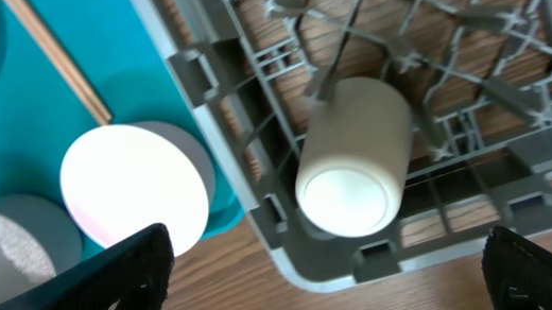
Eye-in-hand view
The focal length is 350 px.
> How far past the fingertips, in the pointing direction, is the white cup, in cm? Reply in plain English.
Approximately 7.9 centimetres.
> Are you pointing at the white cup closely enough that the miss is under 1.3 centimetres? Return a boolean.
False
